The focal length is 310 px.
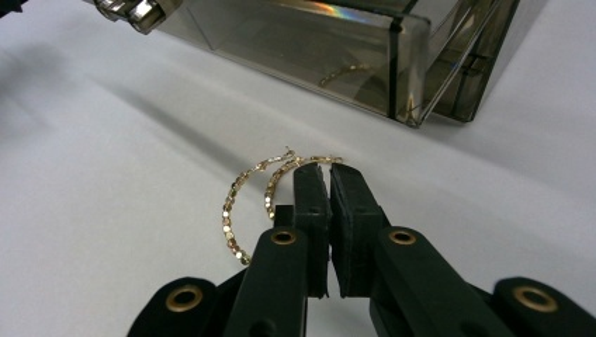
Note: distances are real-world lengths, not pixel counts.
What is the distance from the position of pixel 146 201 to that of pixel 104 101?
0.112 metres

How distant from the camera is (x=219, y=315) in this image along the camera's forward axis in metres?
0.057

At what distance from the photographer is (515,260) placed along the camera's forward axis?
11.5cm

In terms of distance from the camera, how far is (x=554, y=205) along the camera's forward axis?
0.122 meters

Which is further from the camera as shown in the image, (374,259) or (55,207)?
(55,207)

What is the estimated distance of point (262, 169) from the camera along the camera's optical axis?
0.542 feet

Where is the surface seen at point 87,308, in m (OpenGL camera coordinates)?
(-0.101, -0.068, -0.146)

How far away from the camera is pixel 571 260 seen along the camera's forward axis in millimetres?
111

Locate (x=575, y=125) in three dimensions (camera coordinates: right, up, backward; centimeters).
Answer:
(12.6, 1.9, -13.8)

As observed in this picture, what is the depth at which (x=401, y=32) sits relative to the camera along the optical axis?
5.4cm

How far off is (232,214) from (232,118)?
2.58 inches

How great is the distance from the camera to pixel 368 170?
0.491ft

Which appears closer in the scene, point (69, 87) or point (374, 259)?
point (374, 259)

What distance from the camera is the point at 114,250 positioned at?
0.526 feet

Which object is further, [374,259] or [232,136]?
[232,136]

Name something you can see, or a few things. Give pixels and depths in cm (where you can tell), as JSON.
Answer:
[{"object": "metal knob", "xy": [137, 13]}, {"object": "box", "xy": [309, 56], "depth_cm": 7.8}, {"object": "earrings", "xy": [246, 195], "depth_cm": 15.9}]

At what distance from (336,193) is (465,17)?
0.058 m
